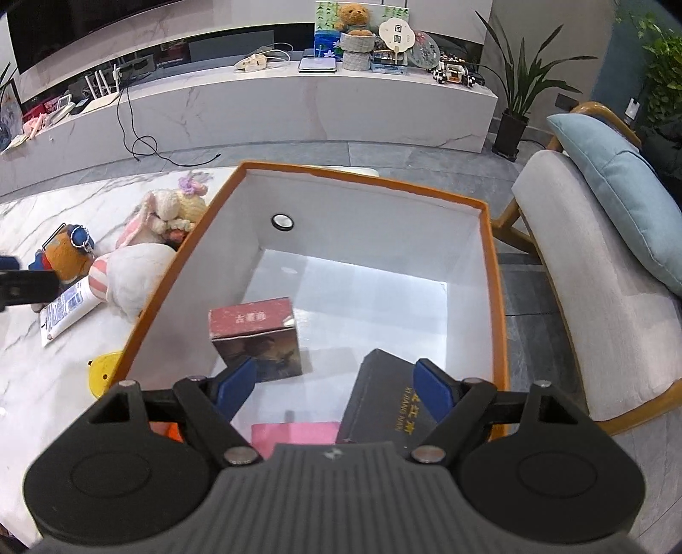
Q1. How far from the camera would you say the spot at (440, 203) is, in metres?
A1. roughly 0.25 m

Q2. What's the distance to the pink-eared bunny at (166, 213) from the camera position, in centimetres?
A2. roughly 29 cm

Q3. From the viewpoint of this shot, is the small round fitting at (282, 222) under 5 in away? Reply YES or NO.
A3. NO

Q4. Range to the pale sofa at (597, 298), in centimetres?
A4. roughly 39 cm

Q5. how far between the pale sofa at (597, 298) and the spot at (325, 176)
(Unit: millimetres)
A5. roughly 472 mm

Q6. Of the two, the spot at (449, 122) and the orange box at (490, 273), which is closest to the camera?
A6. the orange box at (490, 273)

